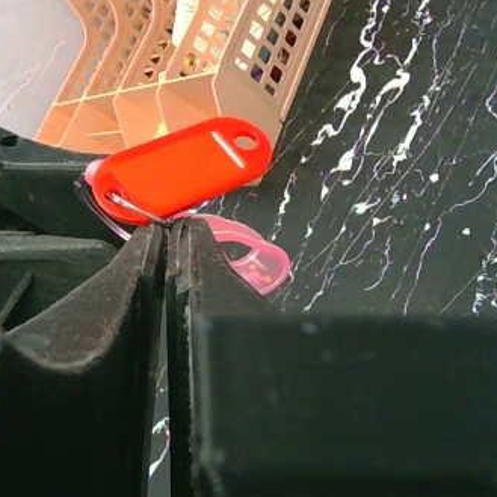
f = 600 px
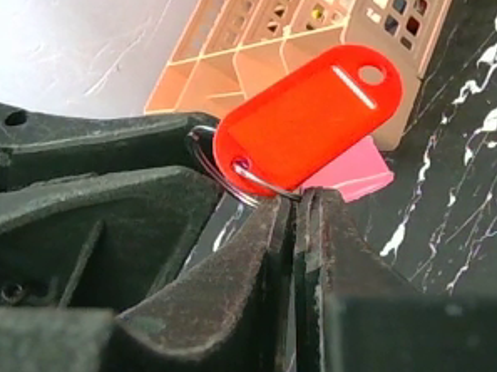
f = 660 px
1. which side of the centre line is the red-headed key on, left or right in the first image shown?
left
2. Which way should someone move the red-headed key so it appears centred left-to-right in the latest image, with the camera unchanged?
left
